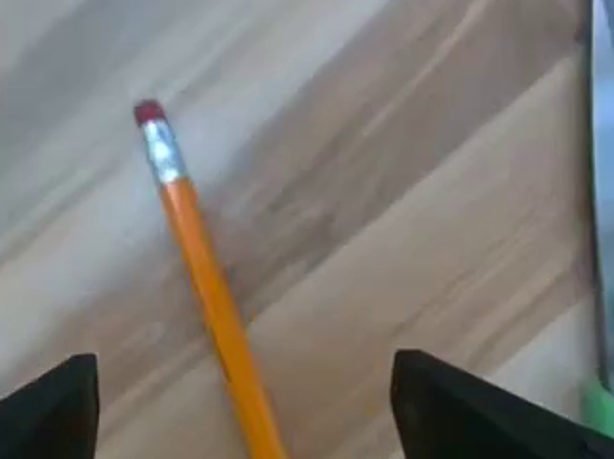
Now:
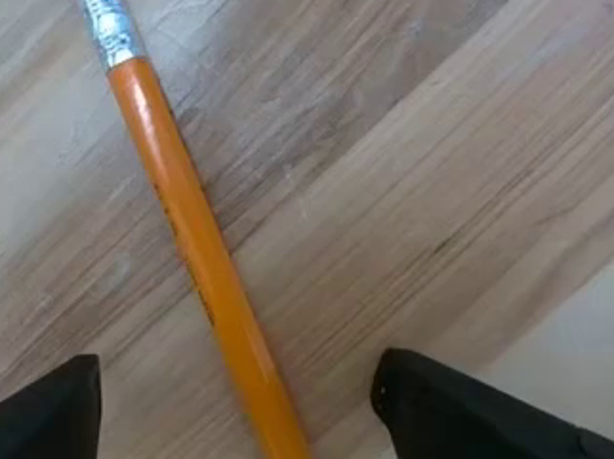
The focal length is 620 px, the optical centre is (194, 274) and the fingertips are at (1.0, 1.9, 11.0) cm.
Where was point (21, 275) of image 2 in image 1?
[77, 333]
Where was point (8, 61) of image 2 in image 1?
[83, 169]
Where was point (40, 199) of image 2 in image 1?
[100, 273]
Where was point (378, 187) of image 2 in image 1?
[356, 281]
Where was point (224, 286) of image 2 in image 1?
[237, 349]
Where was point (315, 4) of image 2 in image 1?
[313, 145]
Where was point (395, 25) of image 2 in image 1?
[370, 166]
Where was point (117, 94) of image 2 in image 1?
[164, 201]
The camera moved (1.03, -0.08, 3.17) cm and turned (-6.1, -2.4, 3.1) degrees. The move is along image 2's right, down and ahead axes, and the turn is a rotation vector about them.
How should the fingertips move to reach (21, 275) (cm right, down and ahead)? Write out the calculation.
In image 1: (77, 333)
Lens distortion: small
With the camera's turn undone = (77, 333) rotated by (6.1, 2.4, -3.1) degrees = (106, 272)
Shift in x = 106 − 21 = 85 px
Pixels from centre = 106 − 194 = -88 px
Depth = (focal length × move right − pixels from centre × move ahead) ÷ shift = (620 × 1.03 − (-88) × 3.17) ÷ 85 = (638.6 − (-278.96)) ÷ 85 = 917.56 ÷ 85 = 10.8 cm
Right of the camera = (x − centre x) × depth ÷ focal length = (21 − 194) × 10.8 ÷ 620 = -3.0 cm
Down from the camera = (y − centre y) × depth ÷ focal length = (275 − 274) × 10.8 ÷ 620 = 0.0 cm
From the fingertips = (right, down, depth) − fingertips = (-3.0, 0.0, 10.8) − (1.0, 1.9, 11.0) = (-4.0, -1.9, -0.2) cm
If I closed now, would that point be between the fingertips? no
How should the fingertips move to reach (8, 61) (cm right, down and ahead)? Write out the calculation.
In image 1: (83, 169)
Lens distortion: small
With the camera's turn undone = (83, 169) rotated by (6.1, 2.4, -3.1) degrees = (100, 106)
Shift in x = 100 − 8 = 92 px
Pixels from centre = 100 − 194 = -94 px
Depth = (focal length × move right − pixels from centre × move ahead) ÷ shift = (620 × 1.03 − (-94) × 3.17) ÷ 92 = (638.6 − (-297.98)) ÷ 92 = 936.58 ÷ 92 = 10.2 cm
Right of the camera = (x − centre x) × depth ÷ focal length = (8 − 194) × 10.2 ÷ 620 = -3.1 cm
Down from the camera = (y − centre y) × depth ÷ focal length = (61 − 274) × 10.2 ÷ 620 = -3.5 cm
From the fingertips = (right, down, depth) − fingertips = (-3.1, -3.5, 10.2) − (1.0, 1.9, 11.0) = (-4.1, -5.4, -0.8) cm
If I closed now, would that point be between the fingertips? no
